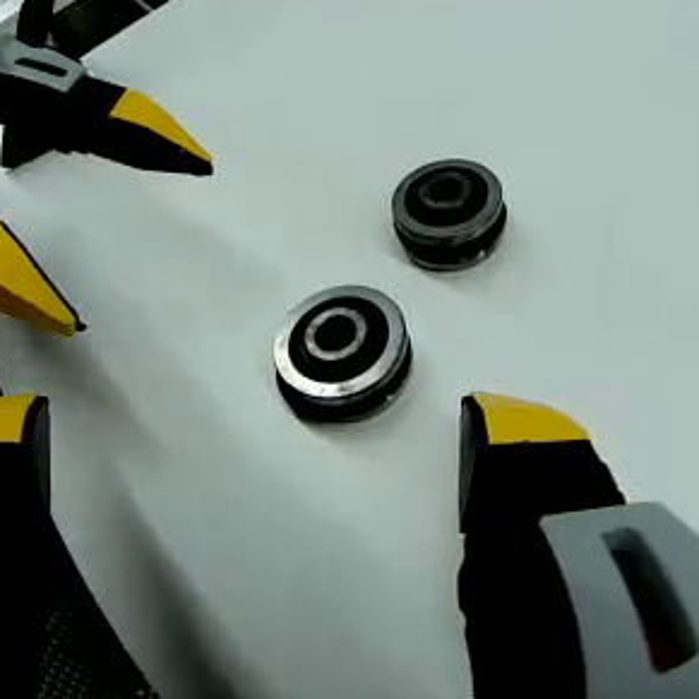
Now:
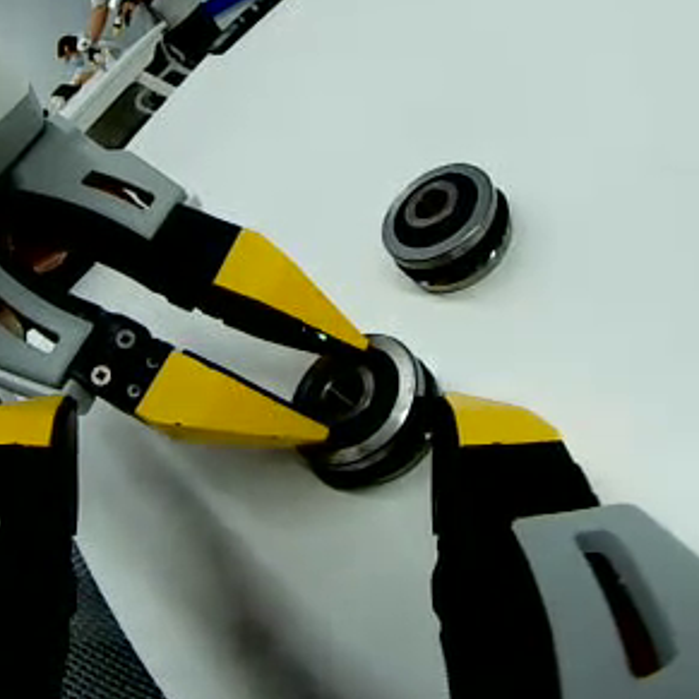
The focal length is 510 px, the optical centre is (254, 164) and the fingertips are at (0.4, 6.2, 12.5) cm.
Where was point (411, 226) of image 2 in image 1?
[423, 204]
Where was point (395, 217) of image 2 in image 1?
[407, 190]
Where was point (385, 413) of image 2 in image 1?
[369, 363]
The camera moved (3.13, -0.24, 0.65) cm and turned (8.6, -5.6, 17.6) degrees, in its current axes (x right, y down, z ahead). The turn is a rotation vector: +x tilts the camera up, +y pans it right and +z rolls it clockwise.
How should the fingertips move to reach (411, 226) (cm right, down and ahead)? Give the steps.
In image 1: (423, 204)
Lens distortion: small
Without the rotation = (423, 204) rotated by (-8.6, 5.6, -17.6) degrees = (499, 220)
Shift in x = 499 - 411 = 88 px
Pixels from centre = 499 - 254 = 245 px
Depth = (focal length * move right - pixels from centre * move ahead) / shift = (510 * 3.13 - 245 * 0.65) / 88 = (1596.3 - 159.25) / 88 = 1437.05 / 88 = 16.3 cm
Right of the camera ≈ 5.2 cm
Down from the camera ≈ 2.1 cm
From the fingertips = (right, down, depth) - fingertips = (5.2, 2.1, 16.3) - (0.4, 6.2, 12.5) = (4.8, -4.1, 3.8) cm
Would closing now pinch that exact spot? no
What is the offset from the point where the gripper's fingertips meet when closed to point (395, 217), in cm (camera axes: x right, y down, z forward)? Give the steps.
In image 1: (407, 190)
Lens distortion: small
Without the rotation = (407, 190) rotated by (-8.6, 5.6, -17.6) degrees = (477, 211)
Shift in x = 477 - 395 = 82 px
Pixels from centre = 477 - 254 = 223 px
Depth = (focal length * move right - pixels from centre * move ahead) / shift = (510 * 3.13 - 223 * 0.65) / 82 = (1596.3 - 144.95) / 82 = 1451.35 / 82 = 17.7 cm
Right of the camera = (x - centre x) * depth / focal length = (395 - 254) * 17.7 / 510 = 4.9 cm
Down from the camera = (y - centre y) * depth / focal length = (217 - 164) * 17.7 / 510 = 1.8 cm
From the fingertips = (right, down, depth) - fingertips = (4.9, 1.8, 17.7) - (0.4, 6.2, 12.5) = (4.5, -4.4, 5.2) cm
Would closing now pinch that exact spot? no
